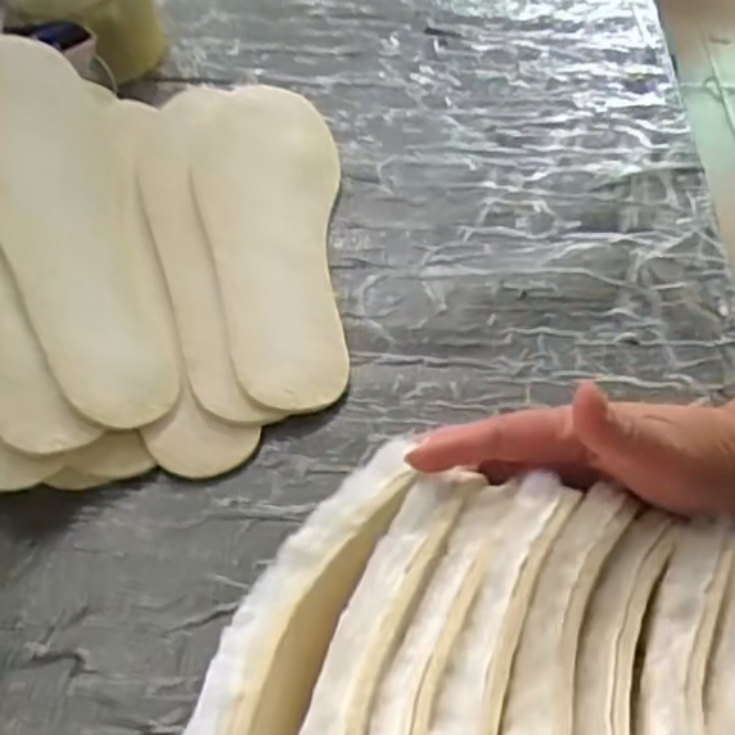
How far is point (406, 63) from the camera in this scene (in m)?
0.654

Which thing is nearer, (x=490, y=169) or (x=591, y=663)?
(x=591, y=663)

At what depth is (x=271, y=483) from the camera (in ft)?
1.496

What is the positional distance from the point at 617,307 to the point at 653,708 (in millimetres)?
269

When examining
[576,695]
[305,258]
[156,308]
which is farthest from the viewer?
[305,258]

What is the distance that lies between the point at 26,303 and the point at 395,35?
36.1 centimetres

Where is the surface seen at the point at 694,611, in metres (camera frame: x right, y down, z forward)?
(0.130, 0.097, 0.338)

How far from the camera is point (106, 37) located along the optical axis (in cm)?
60.6

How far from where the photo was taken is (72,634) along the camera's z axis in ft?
1.337

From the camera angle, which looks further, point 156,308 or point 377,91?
point 377,91

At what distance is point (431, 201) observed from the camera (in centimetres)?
57.2

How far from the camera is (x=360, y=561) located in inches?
13.97

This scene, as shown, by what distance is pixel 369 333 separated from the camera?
0.512 metres

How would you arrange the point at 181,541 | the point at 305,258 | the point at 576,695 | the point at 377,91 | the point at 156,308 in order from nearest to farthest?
the point at 576,695
the point at 181,541
the point at 156,308
the point at 305,258
the point at 377,91

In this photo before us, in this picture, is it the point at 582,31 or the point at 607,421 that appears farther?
the point at 582,31

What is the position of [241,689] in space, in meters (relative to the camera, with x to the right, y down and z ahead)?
(-0.046, 0.116, 0.308)

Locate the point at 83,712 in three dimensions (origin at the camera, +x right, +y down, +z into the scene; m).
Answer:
(-0.128, 0.156, 0.386)

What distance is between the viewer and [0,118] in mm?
510

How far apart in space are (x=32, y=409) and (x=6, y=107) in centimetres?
19.8

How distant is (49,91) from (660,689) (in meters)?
0.480

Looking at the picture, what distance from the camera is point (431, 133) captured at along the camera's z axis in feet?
1.997

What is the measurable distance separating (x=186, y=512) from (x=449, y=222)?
251 millimetres

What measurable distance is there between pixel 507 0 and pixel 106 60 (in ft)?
1.022
